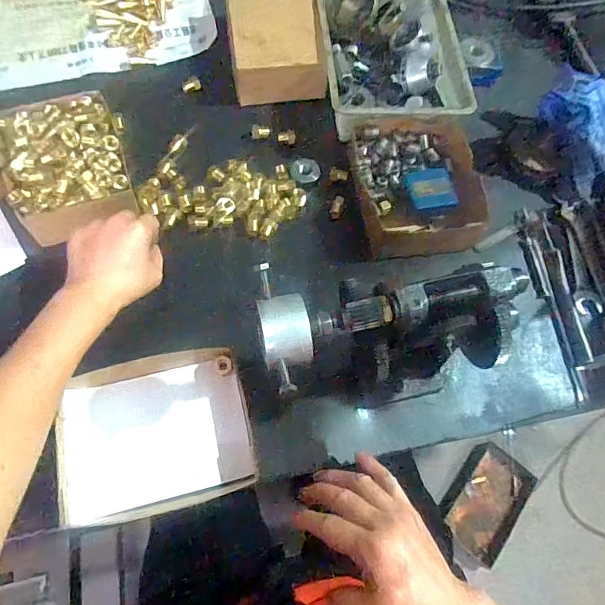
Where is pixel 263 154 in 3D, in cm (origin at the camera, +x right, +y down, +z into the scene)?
(-5.1, -18.8, 56.3)

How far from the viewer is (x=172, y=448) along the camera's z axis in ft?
1.311

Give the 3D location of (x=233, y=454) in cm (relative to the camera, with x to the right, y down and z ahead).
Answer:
(-6.3, 13.8, 40.2)

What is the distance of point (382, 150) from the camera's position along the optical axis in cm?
54.6

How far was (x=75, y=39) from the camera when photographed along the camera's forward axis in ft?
1.990

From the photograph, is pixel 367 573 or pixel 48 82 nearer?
pixel 367 573

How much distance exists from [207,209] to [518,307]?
14.74 inches

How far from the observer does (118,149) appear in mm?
490

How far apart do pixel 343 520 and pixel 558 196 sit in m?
0.473

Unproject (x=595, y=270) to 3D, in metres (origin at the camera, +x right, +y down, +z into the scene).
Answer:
(0.348, -0.039, 0.541)

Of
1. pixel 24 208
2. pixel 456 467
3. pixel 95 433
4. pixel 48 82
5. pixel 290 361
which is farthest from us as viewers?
pixel 456 467

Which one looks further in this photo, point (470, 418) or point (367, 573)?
point (470, 418)

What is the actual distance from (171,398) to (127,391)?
4.0 centimetres

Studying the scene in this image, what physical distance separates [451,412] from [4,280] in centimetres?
49.8

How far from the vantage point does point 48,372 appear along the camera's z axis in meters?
0.329

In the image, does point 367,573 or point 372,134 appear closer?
point 367,573

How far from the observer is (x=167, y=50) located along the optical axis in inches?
24.02

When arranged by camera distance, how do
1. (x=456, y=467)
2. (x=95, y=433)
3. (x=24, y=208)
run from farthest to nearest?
(x=456, y=467) → (x=24, y=208) → (x=95, y=433)

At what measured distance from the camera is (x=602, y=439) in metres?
0.950

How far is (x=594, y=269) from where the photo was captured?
0.542m

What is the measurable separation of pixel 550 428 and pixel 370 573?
2.843ft

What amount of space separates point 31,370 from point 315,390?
251 mm

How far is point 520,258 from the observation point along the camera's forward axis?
54.3cm
